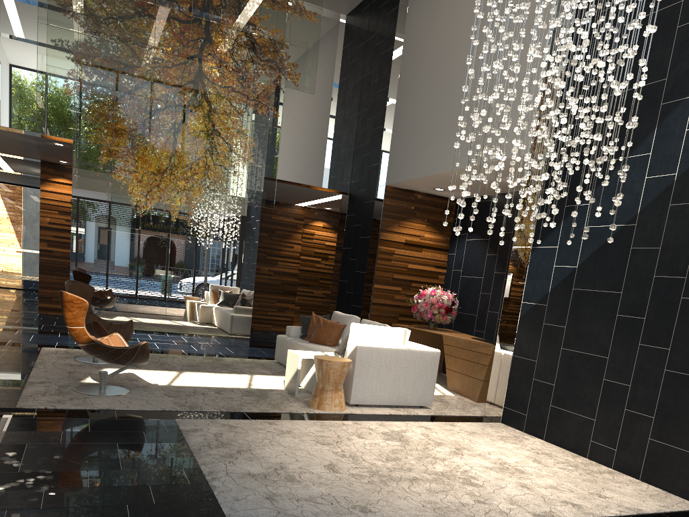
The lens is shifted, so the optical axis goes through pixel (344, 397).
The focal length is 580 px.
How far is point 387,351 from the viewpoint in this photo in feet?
20.2

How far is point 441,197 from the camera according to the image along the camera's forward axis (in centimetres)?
924

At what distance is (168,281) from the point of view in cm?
921

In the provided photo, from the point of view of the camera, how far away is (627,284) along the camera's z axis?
4.86 metres

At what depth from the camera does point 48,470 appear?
11.3 ft

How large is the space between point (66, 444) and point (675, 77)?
5.30 meters

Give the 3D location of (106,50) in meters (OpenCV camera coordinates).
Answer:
(-3.04, -4.43, 7.41)

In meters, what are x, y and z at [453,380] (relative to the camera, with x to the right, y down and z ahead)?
(1.49, -0.24, 7.92)

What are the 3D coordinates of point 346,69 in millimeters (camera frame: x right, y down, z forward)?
(39, -5411, 9568)

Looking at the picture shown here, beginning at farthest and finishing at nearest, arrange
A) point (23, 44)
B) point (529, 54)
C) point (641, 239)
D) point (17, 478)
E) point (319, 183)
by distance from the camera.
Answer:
point (319, 183) → point (23, 44) → point (641, 239) → point (529, 54) → point (17, 478)

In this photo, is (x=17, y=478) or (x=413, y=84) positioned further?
(x=413, y=84)

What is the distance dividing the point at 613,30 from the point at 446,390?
460cm

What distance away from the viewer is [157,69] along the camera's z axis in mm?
7677

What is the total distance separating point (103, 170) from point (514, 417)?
20.1ft

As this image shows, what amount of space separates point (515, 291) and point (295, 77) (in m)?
4.87

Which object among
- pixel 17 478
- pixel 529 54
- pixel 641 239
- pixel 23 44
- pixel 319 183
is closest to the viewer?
pixel 17 478

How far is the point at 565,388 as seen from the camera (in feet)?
17.9

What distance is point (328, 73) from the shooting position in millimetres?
9460

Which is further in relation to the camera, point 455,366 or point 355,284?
point 355,284

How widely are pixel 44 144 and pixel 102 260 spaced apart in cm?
206

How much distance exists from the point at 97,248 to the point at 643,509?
803 centimetres

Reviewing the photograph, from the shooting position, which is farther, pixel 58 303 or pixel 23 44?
pixel 58 303

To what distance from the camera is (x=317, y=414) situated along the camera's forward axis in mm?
5671
